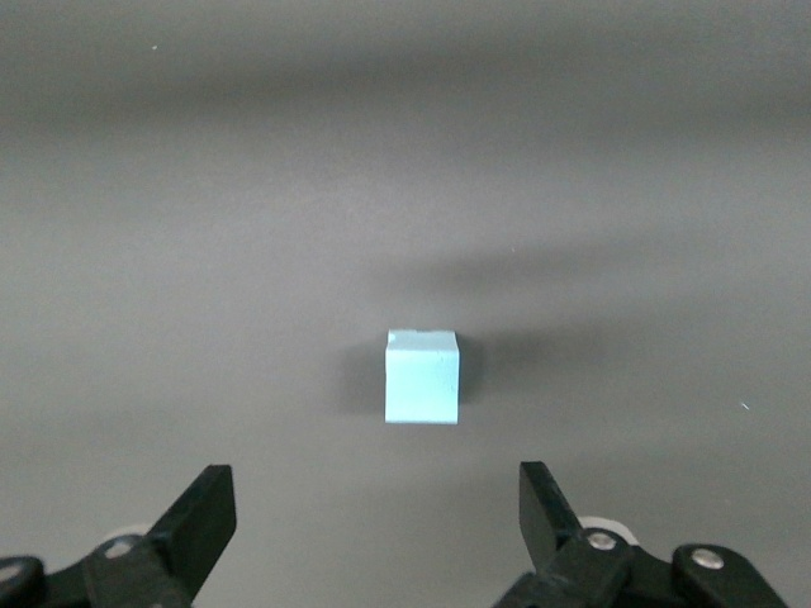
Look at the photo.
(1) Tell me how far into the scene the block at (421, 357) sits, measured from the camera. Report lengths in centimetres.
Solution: about 37.9 cm
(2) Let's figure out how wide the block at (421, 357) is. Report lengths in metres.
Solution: about 0.056 m
